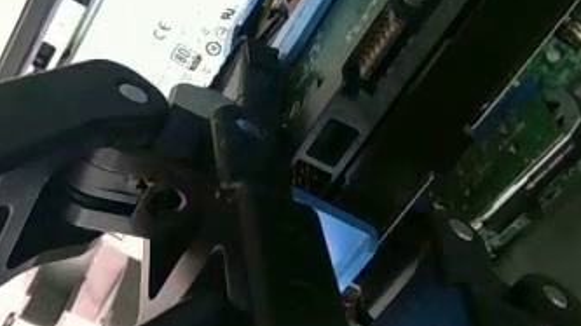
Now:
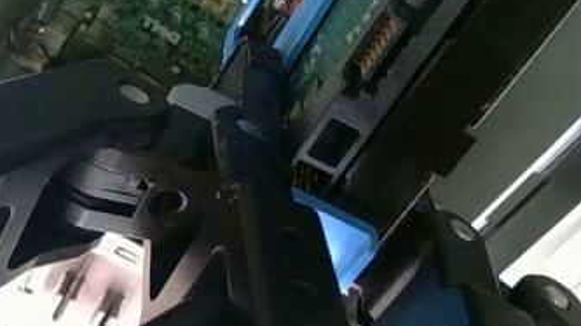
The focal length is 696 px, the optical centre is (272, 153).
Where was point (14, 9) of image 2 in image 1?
hidden
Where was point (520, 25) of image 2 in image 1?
on the gripper
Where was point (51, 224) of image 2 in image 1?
on the gripper
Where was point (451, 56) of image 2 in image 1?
moved
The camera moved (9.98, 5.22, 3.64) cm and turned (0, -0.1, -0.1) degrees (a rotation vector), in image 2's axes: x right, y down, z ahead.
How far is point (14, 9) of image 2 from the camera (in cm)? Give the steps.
In image 1: hidden, so can't triangulate
Depth ≈ 36.1 cm
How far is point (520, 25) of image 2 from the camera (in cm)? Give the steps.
In image 1: it moves with the camera, so can't triangulate
Depth ≈ 10.9 cm
